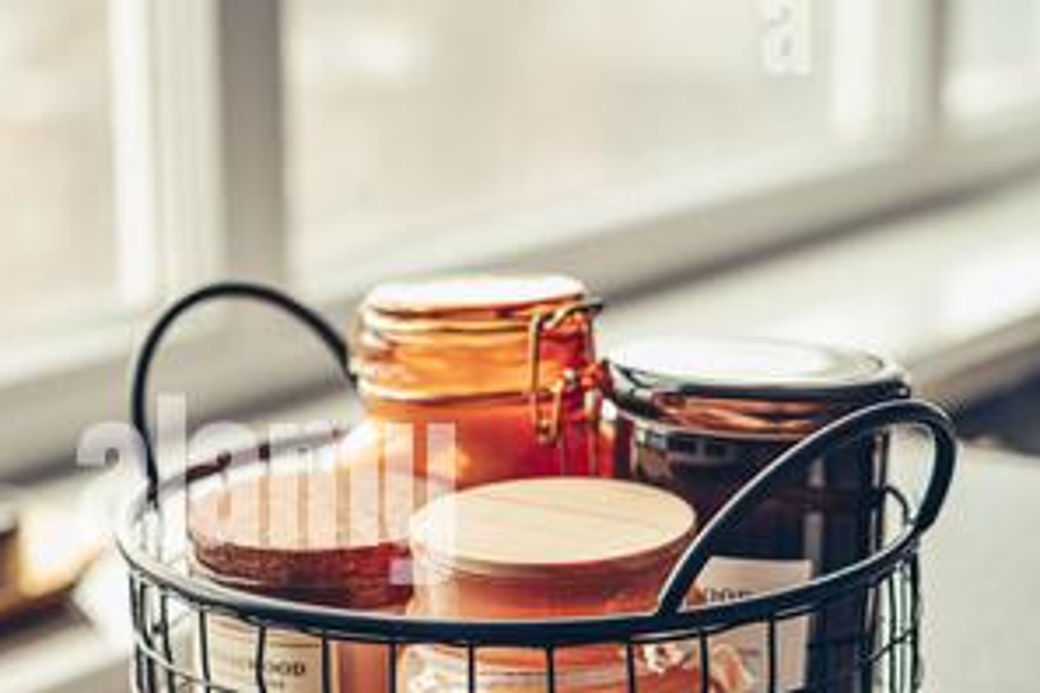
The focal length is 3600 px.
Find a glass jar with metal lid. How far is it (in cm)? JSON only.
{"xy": [782, 540], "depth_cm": 115.1}
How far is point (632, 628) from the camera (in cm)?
105.4
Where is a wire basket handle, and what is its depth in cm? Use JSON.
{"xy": [807, 460], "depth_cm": 105.9}
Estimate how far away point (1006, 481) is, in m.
1.607
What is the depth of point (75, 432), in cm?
202.2
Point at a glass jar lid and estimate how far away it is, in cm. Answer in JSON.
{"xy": [747, 383], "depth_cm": 115.2}
